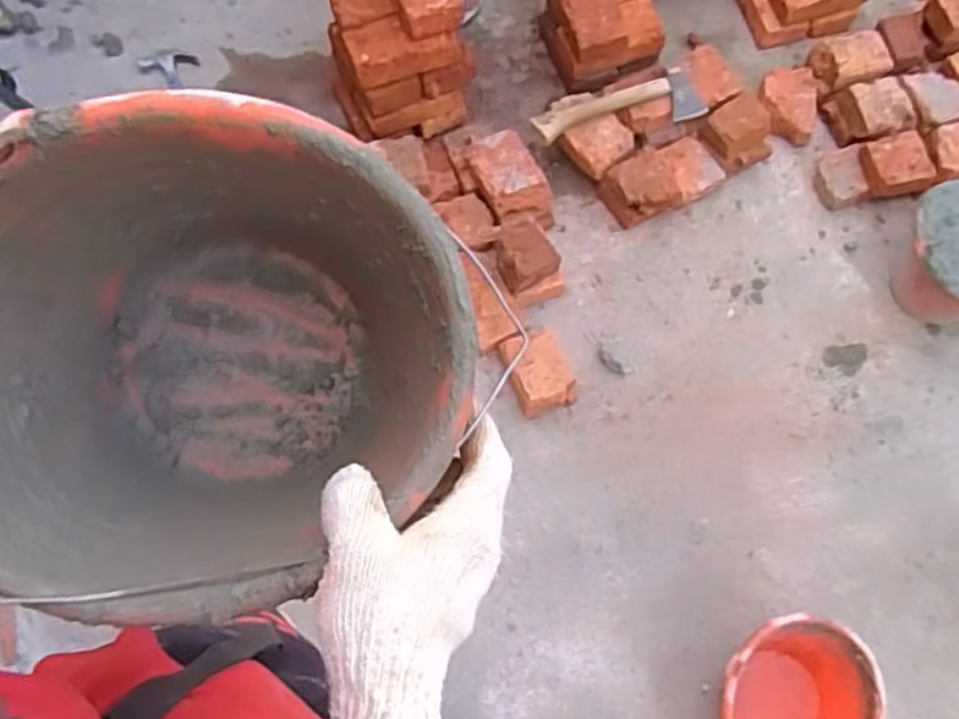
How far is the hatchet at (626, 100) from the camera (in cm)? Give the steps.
Edge pixels: (536, 137), (697, 89)
True span ≈ 31.6 cm
Apparent span = sqrt((697 - 536)^2 + (137 - 89)^2) = 168 px
Focal length ≈ 770 px
Distance from the camera = focal length * true span / apparent span = 770 * 31.6 / 168 = 144.8 cm
